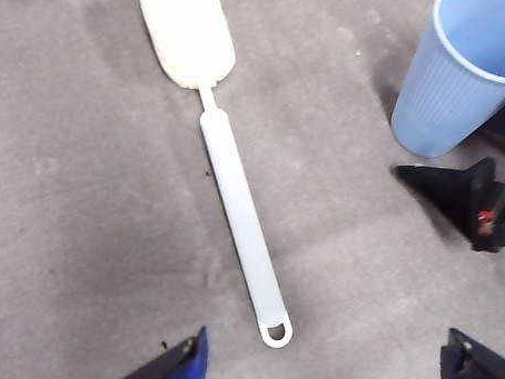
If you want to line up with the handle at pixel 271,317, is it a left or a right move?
left
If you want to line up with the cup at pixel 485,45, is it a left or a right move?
right
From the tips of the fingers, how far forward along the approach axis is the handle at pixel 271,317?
0.163 metres more.
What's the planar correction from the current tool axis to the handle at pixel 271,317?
Move 0.034 metres to the left and 0.080 metres down.
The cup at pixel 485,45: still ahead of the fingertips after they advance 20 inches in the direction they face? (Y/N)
N
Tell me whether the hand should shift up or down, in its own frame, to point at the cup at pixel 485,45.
For pointing at the cup at pixel 485,45, the required vertical shift in the gripper's frame is up.
